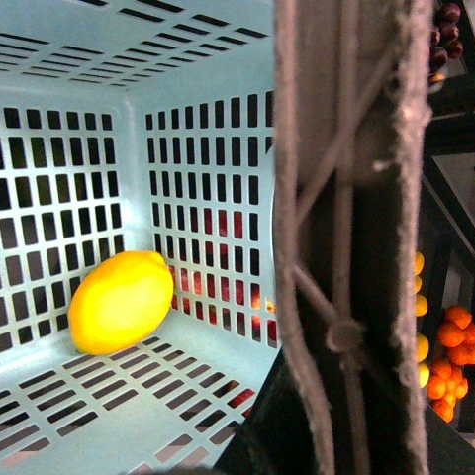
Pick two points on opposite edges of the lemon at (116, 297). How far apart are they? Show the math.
True size ≈ 6.8 cm
Opposite edges: (99, 264), (140, 341)
Size in pixels = √((140 − 99)² + (341 − 264)²) = 87 px
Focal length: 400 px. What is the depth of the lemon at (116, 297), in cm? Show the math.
Distance from the camera = focal length × true size ÷ size in pixels = 400 × 6.8 ÷ 87 = 31.3 cm
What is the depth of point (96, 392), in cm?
26.7
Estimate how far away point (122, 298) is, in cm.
29.4
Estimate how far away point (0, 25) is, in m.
0.162
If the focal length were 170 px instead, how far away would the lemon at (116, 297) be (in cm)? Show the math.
Distance from the camera = focal length × true size ÷ size in pixels = 170 × 6.8 ÷ 87 = 13.3 cm
